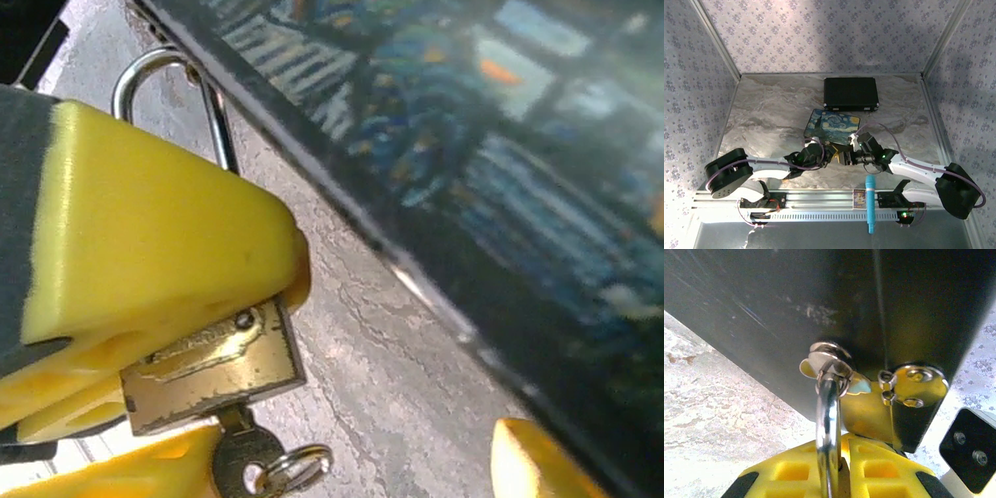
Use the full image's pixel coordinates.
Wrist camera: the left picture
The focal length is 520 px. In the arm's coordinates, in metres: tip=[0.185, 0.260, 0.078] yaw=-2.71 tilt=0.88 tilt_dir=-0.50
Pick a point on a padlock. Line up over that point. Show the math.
Padlock: at (215, 365)
Going straight down, the gripper lands at: (368, 447)
Gap right in the picture ~ -0.013 m
Gap up in the picture ~ 0.015 m
Picture right, in the arm's axes = (cos(yaw), sin(yaw)) = (cos(-2.71), sin(-2.71)) = (-0.908, -0.418)
Picture up, in the arm's axes = (-sin(yaw), cos(yaw)) = (0.418, -0.908)
Move = gap right * picture right + gap up * picture up = -0.013 * (-0.908, -0.418) + 0.015 * (0.418, -0.908) = (0.018, -0.008) m
New position = tip + move = (0.185, 0.260) + (0.018, -0.008) = (0.203, 0.252) m
Length of the move = sqrt(0.018**2 + (-0.008)**2) = 0.01970 m
Lined up already (within 0.02 m)? 0.01970 < 0.02, so yes
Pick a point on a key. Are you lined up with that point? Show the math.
Key: at (246, 470)
Going straight down, the gripper lands at: (368, 447)
Gap right in the picture ~ -0.013 m
Gap up in the picture ~ -0.003 m
Picture right, in the arm's axes = (cos(yaw), sin(yaw)) = (cos(-2.71), sin(-2.71)) = (-0.908, -0.418)
Picture up, in the arm's axes = (-sin(yaw), cos(yaw)) = (0.418, -0.908)
Move = gap right * picture right + gap up * picture up = -0.013 * (-0.908, -0.418) + (-0.003) * (0.418, -0.908) = (0.011, 0.008) m
New position = tip + move = (0.185, 0.260) + (0.011, 0.008) = (0.196, 0.268) m
Length of the move = sqrt(0.011**2 + 0.008**2) = 0.014 m
Lined up (within 0.02 m)? 0.014 < 0.02, so yes
